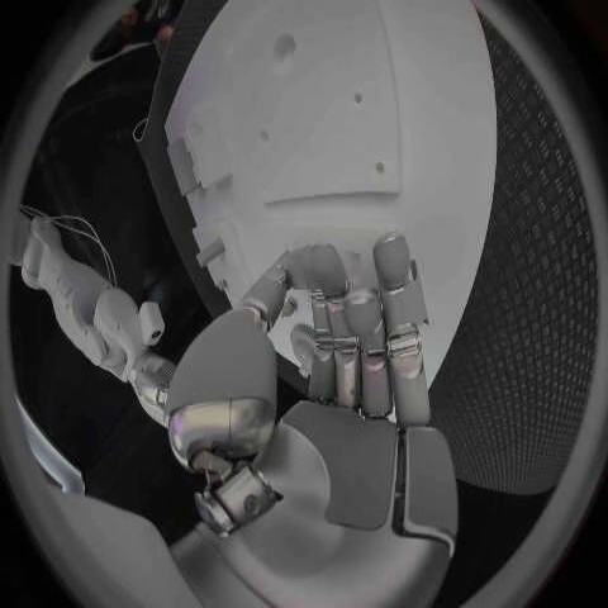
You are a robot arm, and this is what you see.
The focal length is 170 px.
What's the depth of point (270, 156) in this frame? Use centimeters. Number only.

10.9

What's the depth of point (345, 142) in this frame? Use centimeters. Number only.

7.6

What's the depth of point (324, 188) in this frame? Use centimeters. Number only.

9.8

